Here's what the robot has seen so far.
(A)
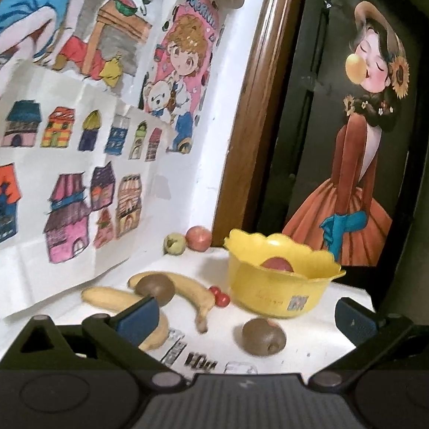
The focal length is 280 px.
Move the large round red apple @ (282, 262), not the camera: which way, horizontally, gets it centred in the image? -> left
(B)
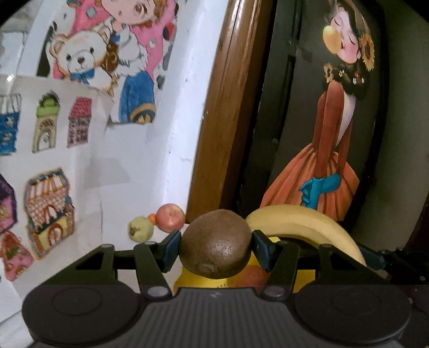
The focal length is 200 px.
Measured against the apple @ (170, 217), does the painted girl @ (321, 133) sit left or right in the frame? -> right
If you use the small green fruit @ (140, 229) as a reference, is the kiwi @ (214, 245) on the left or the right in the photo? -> right
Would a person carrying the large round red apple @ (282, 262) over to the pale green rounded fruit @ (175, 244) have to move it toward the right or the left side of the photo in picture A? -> left
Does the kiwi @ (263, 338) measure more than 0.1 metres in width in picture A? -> no
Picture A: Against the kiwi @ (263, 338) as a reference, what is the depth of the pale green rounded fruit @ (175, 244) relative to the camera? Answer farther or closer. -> farther
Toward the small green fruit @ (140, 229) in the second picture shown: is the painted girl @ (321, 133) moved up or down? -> down
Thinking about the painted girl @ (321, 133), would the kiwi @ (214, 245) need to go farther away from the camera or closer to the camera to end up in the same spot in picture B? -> farther
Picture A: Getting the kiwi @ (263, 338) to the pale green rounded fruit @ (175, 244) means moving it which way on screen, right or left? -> left
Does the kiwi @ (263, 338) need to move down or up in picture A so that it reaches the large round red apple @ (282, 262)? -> up
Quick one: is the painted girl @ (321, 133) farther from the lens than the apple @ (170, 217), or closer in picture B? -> farther
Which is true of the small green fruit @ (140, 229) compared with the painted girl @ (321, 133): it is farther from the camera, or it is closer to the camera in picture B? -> closer
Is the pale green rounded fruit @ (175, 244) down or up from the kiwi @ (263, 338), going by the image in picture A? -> up
